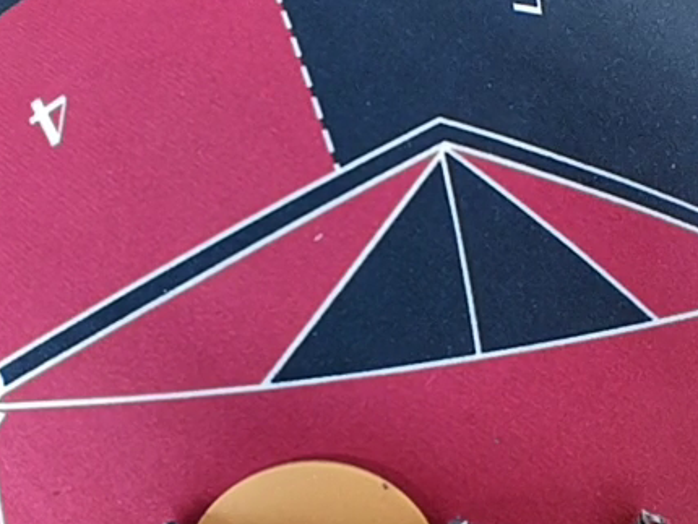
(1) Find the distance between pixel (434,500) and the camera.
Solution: 9.7 cm
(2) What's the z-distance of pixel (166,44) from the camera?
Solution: 10.9 cm
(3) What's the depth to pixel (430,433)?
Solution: 10.0 cm
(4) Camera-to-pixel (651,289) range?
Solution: 10.8 cm
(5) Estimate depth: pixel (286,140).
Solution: 10.7 cm
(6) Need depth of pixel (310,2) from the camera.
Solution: 11.3 cm
